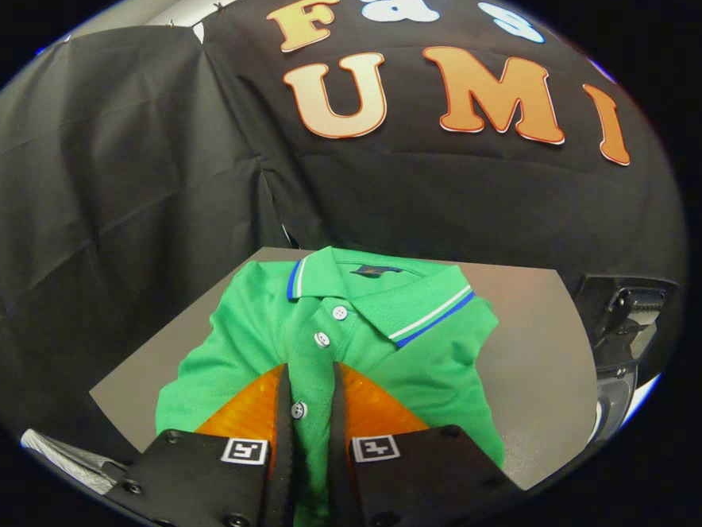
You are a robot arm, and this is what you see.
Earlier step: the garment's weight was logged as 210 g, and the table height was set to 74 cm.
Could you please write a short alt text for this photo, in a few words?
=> Robot gripper over a green polo shirt
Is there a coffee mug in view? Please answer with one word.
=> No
Along the viewing direction, how far away is the creased black cloth wall @ (98, 194)? Report lengths in inches.
=> 16.5 inches
Are the camera and the surface at (108, 160) less than 9 inches apart? (yes/no)
=> no
distance from camera to the surface at (337, 218)? Report lengths in inches.
=> 36.5 inches
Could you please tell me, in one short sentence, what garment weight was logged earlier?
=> The garment's weight was logged as 210 g.
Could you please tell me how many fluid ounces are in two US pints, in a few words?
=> 32 US fluid ounces
How distant is the creased black cloth wall @ (98, 194) from the surface at (136, 211)? Report lengths in inches.
=> 5.6 inches
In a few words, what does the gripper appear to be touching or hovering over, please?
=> The front of a green shirt
